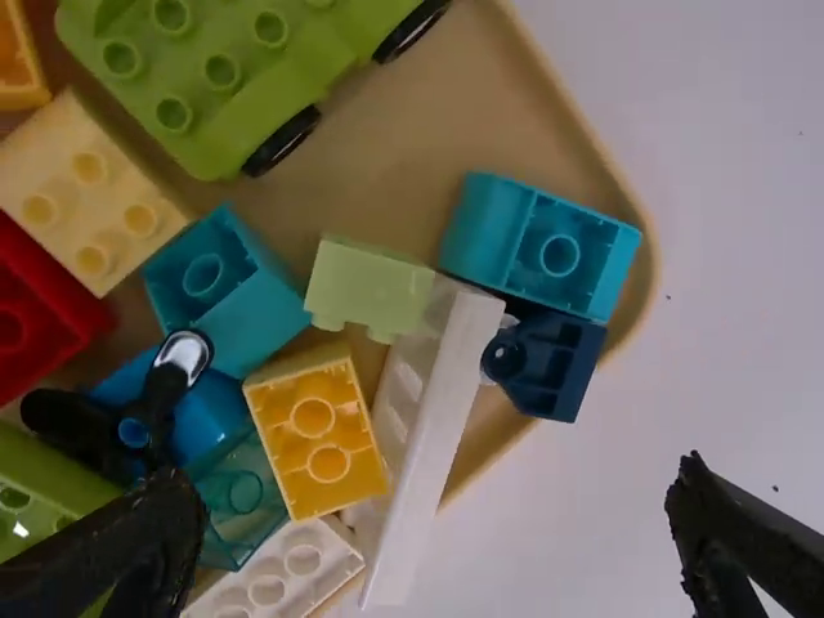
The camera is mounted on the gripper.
Were the pale yellow block at (72, 189) and the light orange block at (304, 398) swapped, would the camera then see the pale yellow block at (72, 189) to the right or left of the light orange block at (304, 398)?
right
For the shortest reach from an image edge to the pale yellow block at (72, 189), should the arm enter from the right or left edge?
left
